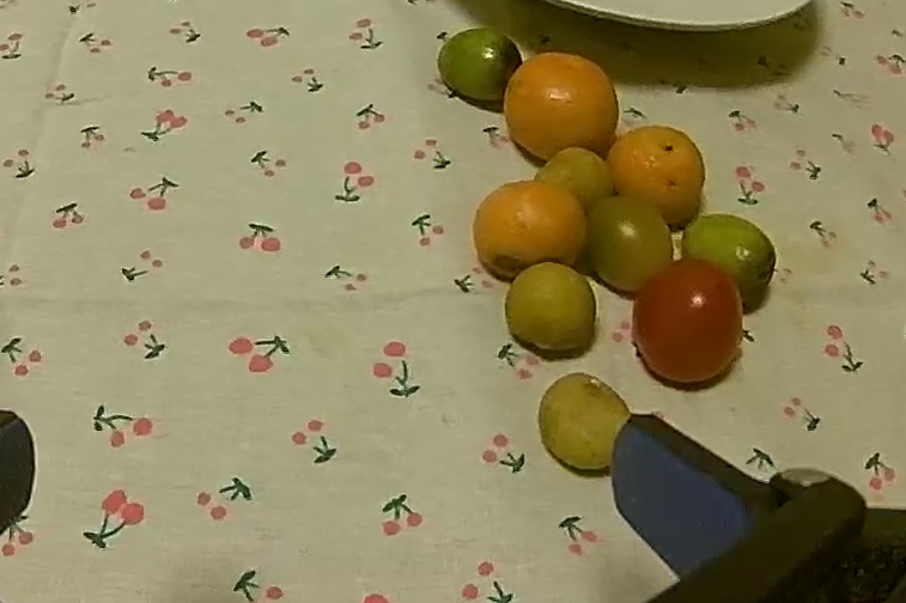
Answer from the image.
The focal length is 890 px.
Prompt: The red fruit at pixel column 691, row 302 should sit in the middle of the final image. Adding canvas is not allowed, only trimming: which side, left or right?
Response: Left.

Prompt: After rotating the image 360 degrees, does the orange fruit at pixel column 558, row 102 appear to the left of the green fruit at pixel column 730, row 242?
Response: Yes.

Prompt: For a person standing opposite the camera and facing it, which side of the green fruit at pixel column 730, row 242 is the orange fruit at pixel column 558, row 102 on from their point of view, left or right?
Response: Right.

Prompt: If a loop walks image rows from top to bottom, which of the orange fruit at pixel column 558, row 102 or the red fruit at pixel column 691, row 302 does it hit last?
Response: The red fruit.

